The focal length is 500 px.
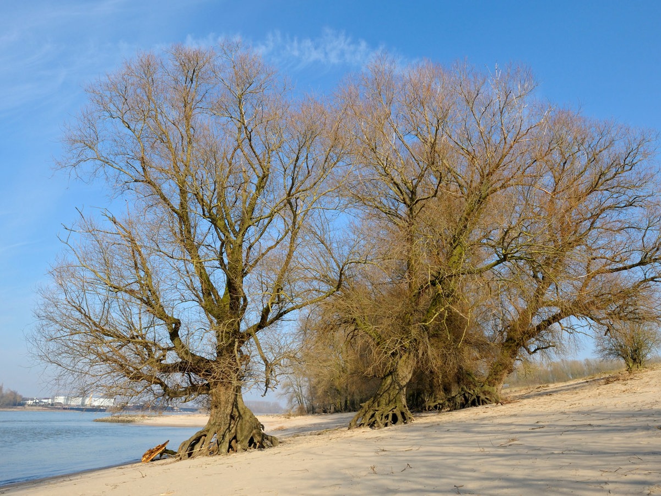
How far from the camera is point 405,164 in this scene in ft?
45.3

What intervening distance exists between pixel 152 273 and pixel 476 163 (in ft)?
27.0

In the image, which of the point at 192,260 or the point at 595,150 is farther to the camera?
the point at 595,150

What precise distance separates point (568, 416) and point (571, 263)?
605 centimetres

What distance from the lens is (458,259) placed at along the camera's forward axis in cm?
1305

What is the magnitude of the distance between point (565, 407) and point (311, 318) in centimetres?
686

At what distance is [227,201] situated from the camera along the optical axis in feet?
42.0

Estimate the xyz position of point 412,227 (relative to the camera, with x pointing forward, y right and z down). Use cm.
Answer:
(1286, 212, -52)

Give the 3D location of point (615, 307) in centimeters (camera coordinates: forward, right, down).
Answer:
(1534, 894, 186)

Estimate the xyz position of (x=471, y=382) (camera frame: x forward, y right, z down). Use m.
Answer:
(17.25, 4.94, 4.69)

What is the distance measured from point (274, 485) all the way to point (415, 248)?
7540 mm

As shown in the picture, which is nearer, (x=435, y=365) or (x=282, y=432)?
(x=435, y=365)

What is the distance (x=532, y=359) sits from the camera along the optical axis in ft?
61.8

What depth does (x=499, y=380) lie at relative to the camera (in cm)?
1717

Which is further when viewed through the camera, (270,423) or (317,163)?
(270,423)

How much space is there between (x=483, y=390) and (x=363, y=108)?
405 inches

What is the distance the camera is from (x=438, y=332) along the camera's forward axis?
49.6 ft

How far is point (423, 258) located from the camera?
1272 cm

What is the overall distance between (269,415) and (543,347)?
174ft

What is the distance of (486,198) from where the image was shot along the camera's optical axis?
1290cm

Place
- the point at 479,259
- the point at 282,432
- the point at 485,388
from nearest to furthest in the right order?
the point at 479,259 < the point at 485,388 < the point at 282,432

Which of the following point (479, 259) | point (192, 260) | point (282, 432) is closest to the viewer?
point (192, 260)

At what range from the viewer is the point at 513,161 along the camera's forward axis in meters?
13.0
